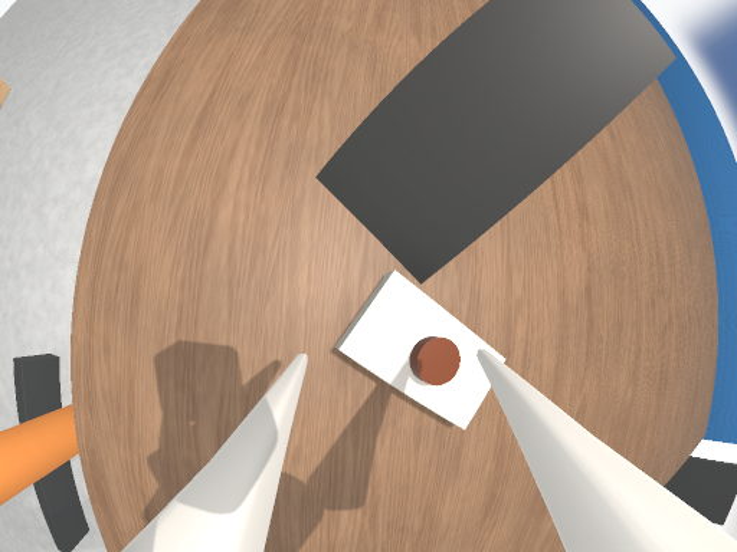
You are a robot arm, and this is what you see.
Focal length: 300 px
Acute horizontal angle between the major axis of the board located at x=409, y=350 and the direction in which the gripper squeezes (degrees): 36 deg
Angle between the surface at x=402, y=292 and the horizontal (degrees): 0 deg
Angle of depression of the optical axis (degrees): 74 deg
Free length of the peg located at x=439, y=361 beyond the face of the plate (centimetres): 1 centimetre
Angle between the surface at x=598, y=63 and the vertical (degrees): 45 deg
